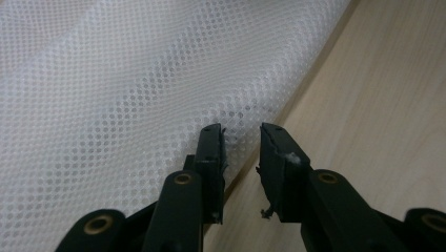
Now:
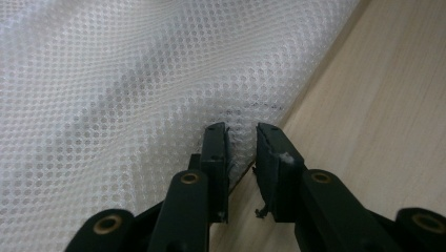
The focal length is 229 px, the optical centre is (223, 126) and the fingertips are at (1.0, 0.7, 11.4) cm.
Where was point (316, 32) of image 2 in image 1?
[302, 46]
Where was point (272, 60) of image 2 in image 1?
[267, 69]
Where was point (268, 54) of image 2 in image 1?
[263, 64]
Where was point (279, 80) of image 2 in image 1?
[274, 86]
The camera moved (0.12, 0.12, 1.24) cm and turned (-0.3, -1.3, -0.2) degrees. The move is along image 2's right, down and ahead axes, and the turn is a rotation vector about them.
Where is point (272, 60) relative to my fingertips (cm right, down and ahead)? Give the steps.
Match in image 1: (267, 69)
Lens distortion: small, but the shift is too small to rely on once the turn is undone
Depth ~ 10.5 cm
Right of the camera = (x - centre x) * depth / focal length = (272 - 223) * 10.5 / 229 = 2.2 cm
Down from the camera = (y - centre y) * depth / focal length = (60 - 126) * 10.5 / 229 = -3.0 cm
From the fingertips = (right, down, depth) - fingertips = (2.2, -3.0, 10.5) - (1.0, 0.7, 11.4) = (1.2, -3.7, -0.9) cm
Would the fingertips close on that exact spot? no
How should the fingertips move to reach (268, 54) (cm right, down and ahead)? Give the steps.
Match in image 1: (263, 64)
Lens distortion: small
With the camera's turn undone = (263, 64) rotated by (0.3, 1.3, 0.2) degrees = (269, 63)
Parallax in y = 63 - 54 = 9 px, too small to triangulate
Depth ~ 10.7 cm
Right of the camera = (x - centre x) * depth / focal length = (268 - 223) * 10.7 / 229 = 2.1 cm
Down from the camera = (y - centre y) * depth / focal length = (54 - 126) * 10.7 / 229 = -3.4 cm
From the fingertips = (right, down, depth) - fingertips = (2.1, -3.4, 10.7) - (1.0, 0.7, 11.4) = (1.1, -4.1, -0.7) cm
Would the fingertips close on that exact spot? no
